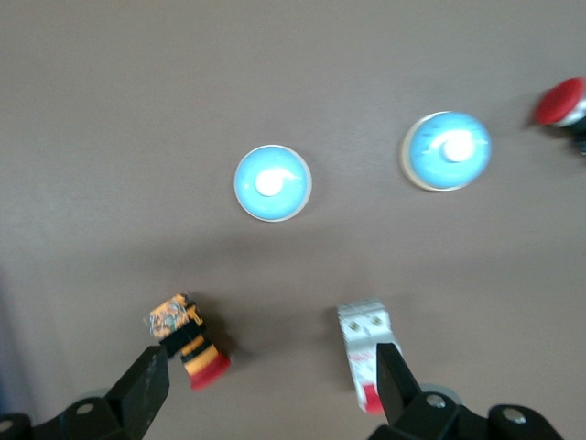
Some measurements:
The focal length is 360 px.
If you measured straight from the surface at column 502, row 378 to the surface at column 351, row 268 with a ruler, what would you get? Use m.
Approximately 0.167 m
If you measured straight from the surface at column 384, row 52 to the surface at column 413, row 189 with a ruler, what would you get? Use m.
Approximately 0.116 m
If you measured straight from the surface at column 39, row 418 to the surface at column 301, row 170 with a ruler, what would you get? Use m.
Approximately 0.340 m
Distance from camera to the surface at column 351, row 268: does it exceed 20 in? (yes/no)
No
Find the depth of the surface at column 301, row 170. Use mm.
Approximately 280 mm
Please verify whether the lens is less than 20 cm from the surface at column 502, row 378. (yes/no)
No
